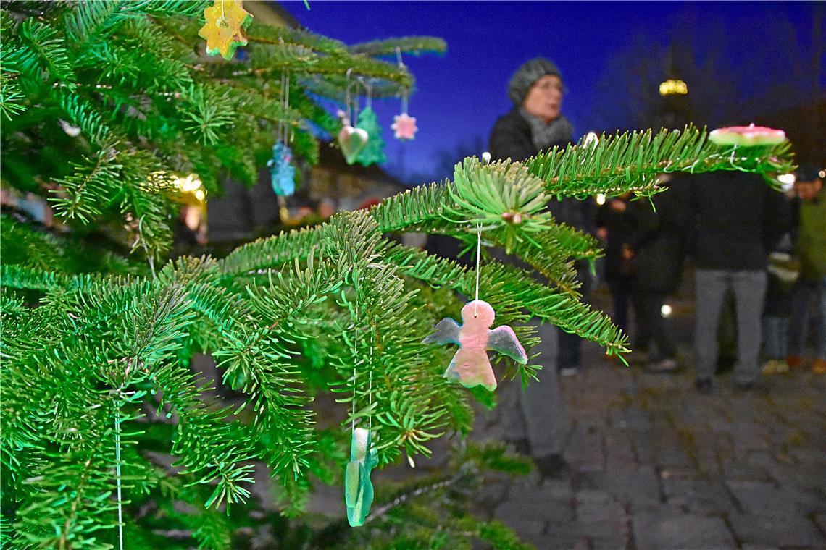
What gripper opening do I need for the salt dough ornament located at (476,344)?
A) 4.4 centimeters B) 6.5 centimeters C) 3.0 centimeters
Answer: B)
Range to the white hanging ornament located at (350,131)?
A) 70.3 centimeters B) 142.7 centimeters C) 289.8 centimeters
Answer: B)
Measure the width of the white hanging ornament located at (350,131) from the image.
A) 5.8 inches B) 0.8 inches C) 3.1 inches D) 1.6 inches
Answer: D)
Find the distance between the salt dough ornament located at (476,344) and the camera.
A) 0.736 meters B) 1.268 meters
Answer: A)
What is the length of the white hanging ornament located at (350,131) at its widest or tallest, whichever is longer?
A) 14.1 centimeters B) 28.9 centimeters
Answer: A)
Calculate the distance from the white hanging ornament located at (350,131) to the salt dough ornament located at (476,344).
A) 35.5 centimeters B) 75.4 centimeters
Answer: B)
